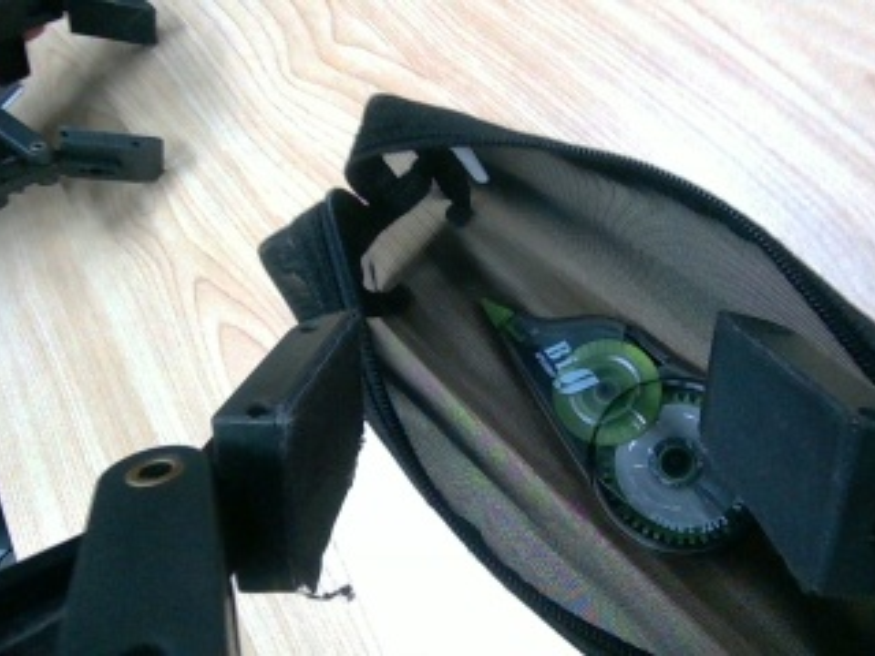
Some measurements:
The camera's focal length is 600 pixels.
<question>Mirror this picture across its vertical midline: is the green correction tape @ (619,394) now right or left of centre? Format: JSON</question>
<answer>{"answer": "left"}</answer>
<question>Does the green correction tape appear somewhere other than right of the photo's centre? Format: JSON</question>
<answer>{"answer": "no"}</answer>
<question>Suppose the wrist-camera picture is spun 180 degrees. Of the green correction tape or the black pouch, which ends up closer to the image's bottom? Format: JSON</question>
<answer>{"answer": "the black pouch"}</answer>
